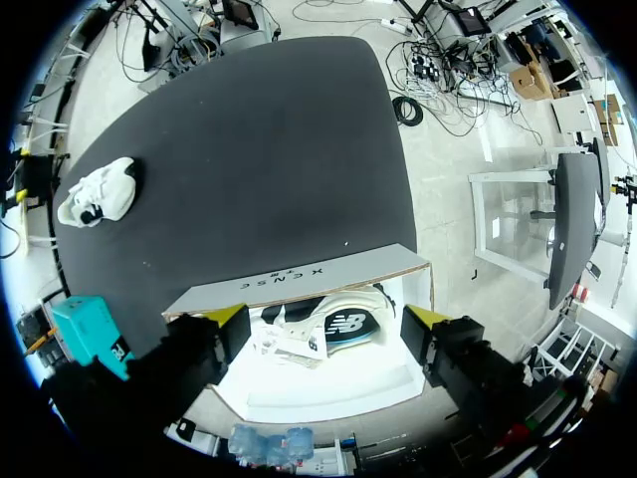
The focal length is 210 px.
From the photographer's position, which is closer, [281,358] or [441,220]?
[281,358]

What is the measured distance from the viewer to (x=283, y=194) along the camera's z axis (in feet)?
1.00

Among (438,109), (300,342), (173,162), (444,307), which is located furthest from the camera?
(444,307)

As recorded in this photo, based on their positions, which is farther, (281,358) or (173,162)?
(173,162)

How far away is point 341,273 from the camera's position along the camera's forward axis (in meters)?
0.26

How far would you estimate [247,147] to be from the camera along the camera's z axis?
287 mm

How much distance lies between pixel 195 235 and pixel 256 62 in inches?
12.54

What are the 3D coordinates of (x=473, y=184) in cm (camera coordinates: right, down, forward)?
(96.6, -31.9, 107.1)

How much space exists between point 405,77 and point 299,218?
1256 mm

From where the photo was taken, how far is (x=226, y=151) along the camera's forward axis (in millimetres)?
285

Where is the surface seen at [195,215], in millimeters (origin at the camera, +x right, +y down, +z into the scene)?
(-211, -31, 300)

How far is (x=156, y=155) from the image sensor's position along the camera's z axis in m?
0.27

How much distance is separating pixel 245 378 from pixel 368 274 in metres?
0.38

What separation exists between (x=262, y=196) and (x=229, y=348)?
253 millimetres

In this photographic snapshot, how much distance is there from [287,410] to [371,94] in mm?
615

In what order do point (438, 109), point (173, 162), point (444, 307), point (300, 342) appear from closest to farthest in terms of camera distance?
point (300, 342), point (173, 162), point (438, 109), point (444, 307)

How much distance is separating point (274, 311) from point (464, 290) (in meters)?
1.50

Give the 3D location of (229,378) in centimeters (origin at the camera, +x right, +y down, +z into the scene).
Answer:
(-19.0, 29.3, 31.9)

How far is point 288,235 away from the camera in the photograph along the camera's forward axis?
315 millimetres

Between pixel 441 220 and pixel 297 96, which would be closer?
pixel 297 96

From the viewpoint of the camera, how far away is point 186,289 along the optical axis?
322 mm

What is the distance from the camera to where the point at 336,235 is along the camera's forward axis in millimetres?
319

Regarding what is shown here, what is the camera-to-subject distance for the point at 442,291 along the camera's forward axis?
1225mm
